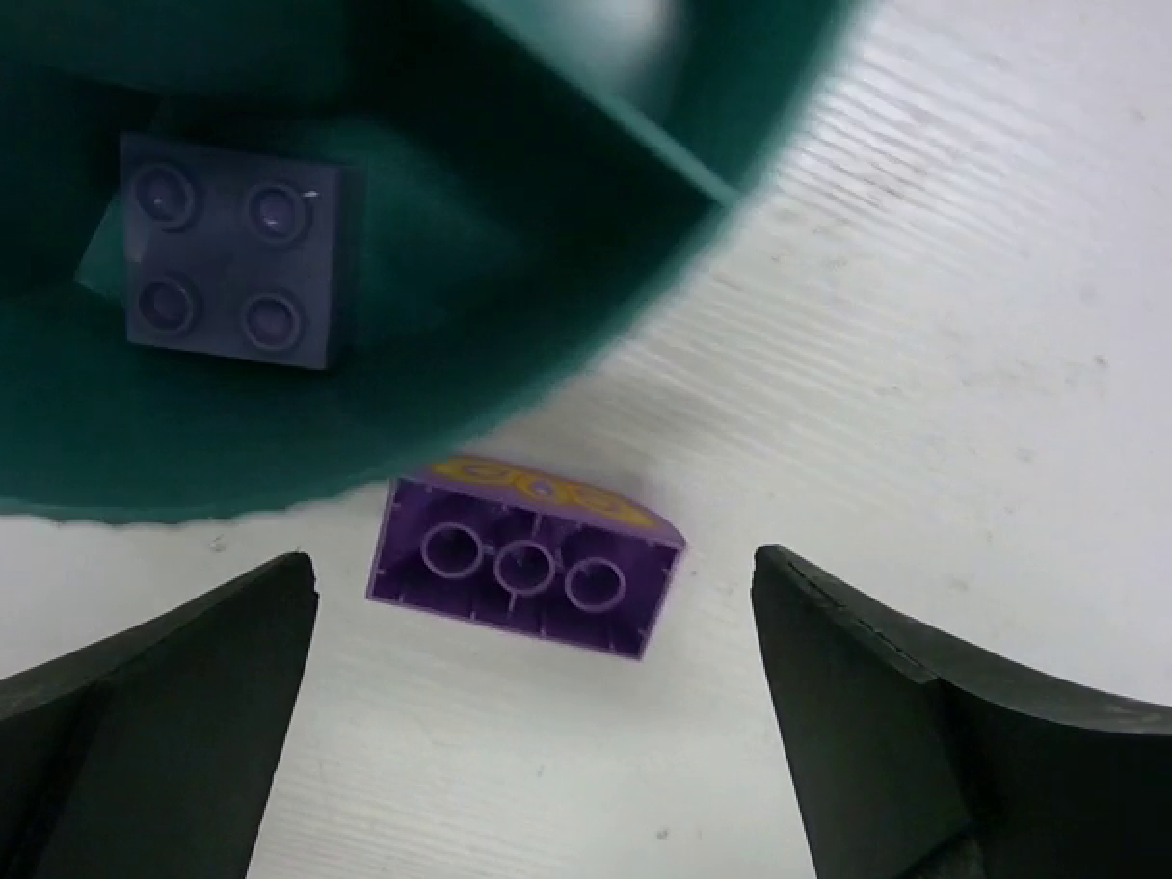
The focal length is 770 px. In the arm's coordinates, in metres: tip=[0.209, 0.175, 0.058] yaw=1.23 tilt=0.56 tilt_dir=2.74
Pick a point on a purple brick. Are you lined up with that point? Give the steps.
Purple brick: at (239, 241)
Spot straight below the gripper: (532, 545)
Gap right in the image ~ -0.042 m
Gap up in the image ~ 0.062 m
Image right, in the arm's axes = (cos(yaw), sin(yaw)) = (cos(1.23), sin(1.23)) = (0.334, 0.942)
Image up, in the arm's axes = (-sin(yaw), cos(yaw)) = (-0.942, 0.334)
Move = gap right * image right + gap up * image up = -0.042 * (0.334, 0.942) + 0.062 * (-0.942, 0.334) = (-0.072, -0.019) m
Target = tip + move = (0.209, 0.175) + (-0.072, -0.019) = (0.137, 0.156) m
Distance to move = sqrt((-0.072)**2 + (-0.019)**2) = 0.074 m
Lined up (within 0.02 m)? 0.074 >= 0.02, so no
